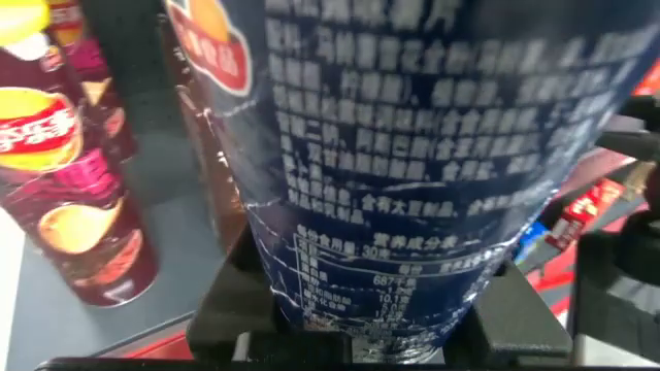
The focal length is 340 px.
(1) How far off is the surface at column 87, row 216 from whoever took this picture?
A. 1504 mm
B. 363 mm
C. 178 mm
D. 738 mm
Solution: C
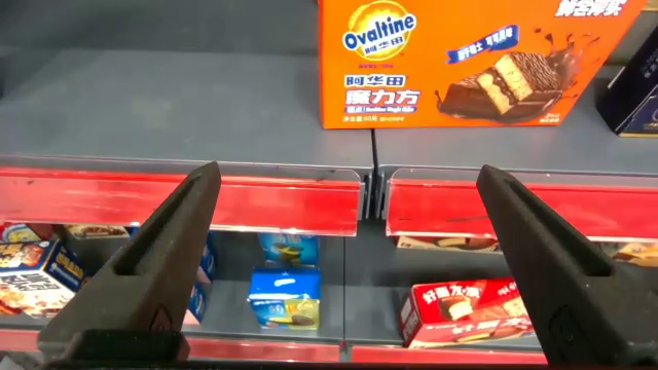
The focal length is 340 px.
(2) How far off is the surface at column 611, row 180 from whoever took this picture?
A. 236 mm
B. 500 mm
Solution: A
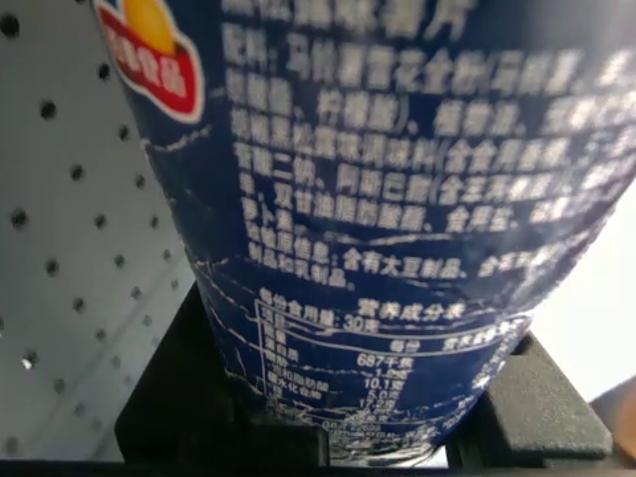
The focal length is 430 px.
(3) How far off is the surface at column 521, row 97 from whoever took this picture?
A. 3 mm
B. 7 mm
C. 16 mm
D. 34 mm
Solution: D
